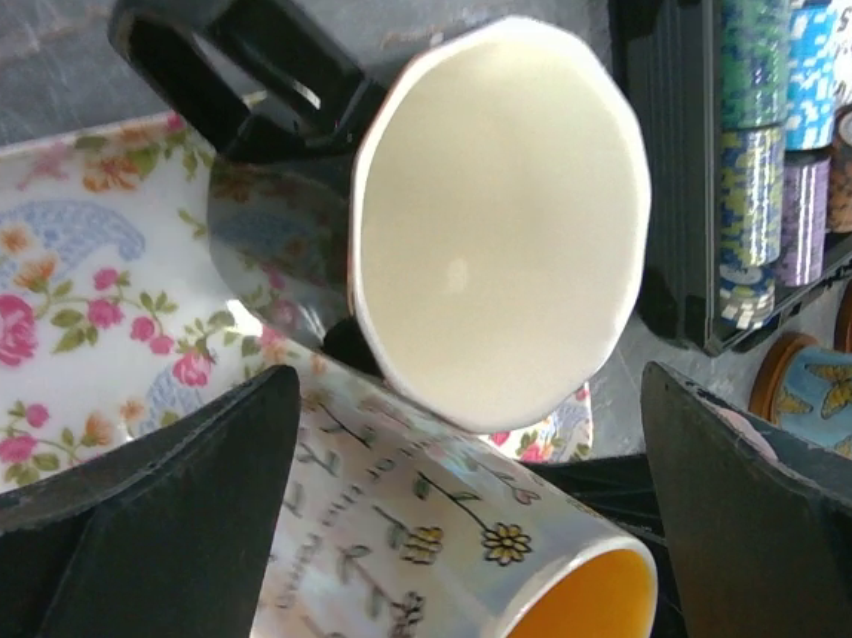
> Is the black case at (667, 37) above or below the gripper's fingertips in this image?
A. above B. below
A.
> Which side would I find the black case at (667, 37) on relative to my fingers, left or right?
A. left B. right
B.
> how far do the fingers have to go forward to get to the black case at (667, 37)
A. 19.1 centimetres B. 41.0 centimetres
A.
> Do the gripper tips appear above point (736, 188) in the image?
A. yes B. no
B.
